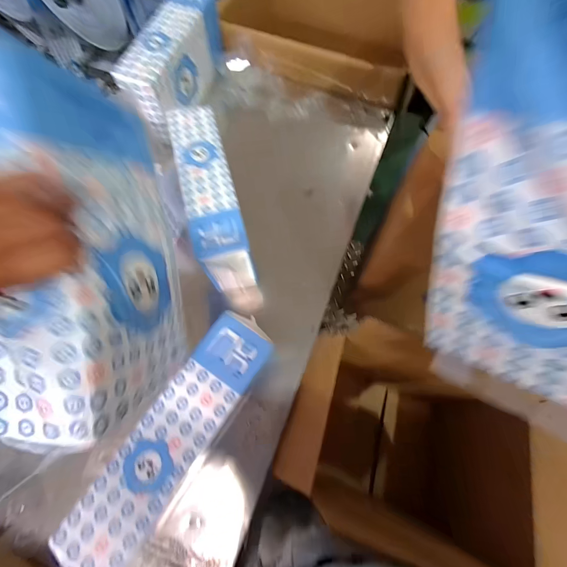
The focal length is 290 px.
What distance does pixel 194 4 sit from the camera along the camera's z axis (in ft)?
2.04

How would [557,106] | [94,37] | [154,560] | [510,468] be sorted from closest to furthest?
[557,106], [154,560], [510,468], [94,37]

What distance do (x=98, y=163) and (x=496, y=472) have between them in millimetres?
884

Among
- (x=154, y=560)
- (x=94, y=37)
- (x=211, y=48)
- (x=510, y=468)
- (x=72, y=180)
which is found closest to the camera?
(x=72, y=180)

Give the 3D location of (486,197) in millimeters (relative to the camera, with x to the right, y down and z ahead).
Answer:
(139, -59, 194)

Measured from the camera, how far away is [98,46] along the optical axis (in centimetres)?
138.9

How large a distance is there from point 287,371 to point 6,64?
1.671 ft

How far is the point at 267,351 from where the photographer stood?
1.326ft

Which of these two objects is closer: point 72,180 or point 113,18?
point 72,180

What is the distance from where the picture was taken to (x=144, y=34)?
593 mm

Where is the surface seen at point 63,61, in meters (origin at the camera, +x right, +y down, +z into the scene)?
(-1.234, -1.245, 1.580)

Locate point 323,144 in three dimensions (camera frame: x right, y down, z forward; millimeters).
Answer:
(109, -387, 783)

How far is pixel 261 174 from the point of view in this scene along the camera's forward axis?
81.7 cm

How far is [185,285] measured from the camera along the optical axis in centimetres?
54.6

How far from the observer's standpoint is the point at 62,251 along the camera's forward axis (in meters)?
0.19

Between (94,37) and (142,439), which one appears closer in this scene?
(142,439)

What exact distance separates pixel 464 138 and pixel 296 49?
760mm

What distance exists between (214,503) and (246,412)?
145mm

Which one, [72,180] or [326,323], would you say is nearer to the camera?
[72,180]

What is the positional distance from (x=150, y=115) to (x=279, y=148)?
329mm

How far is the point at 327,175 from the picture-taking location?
814mm

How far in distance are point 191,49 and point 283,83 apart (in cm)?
24.7

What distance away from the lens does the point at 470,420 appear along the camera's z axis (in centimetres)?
68.3
